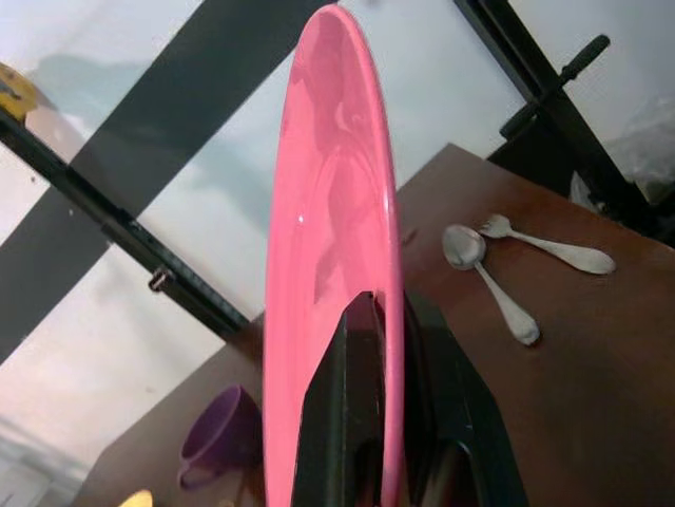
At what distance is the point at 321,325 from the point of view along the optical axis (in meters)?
0.19

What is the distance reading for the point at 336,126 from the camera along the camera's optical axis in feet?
0.54

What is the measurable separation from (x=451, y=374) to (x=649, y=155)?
1.03 m

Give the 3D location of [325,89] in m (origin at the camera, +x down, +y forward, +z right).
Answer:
(-0.059, 0.158, -0.005)

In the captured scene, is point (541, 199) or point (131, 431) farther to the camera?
point (131, 431)

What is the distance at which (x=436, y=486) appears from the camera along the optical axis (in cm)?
6.4

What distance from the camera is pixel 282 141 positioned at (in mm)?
210

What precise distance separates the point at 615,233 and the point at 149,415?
801 mm

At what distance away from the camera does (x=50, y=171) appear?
726mm

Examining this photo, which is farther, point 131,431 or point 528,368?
point 131,431

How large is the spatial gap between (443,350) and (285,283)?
0.15 metres

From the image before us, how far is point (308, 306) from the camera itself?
20.1 cm

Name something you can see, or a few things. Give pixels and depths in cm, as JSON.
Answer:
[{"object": "spoon", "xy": [485, 280], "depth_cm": 36.2}, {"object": "fork", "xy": [542, 245], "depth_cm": 34.1}]

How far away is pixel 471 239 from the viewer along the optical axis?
400mm

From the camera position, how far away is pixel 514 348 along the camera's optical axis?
0.941 feet

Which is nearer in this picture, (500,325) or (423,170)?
(500,325)

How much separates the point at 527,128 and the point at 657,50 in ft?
1.04

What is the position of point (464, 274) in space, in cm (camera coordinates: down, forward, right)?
(2.4, 39.2, 11.4)
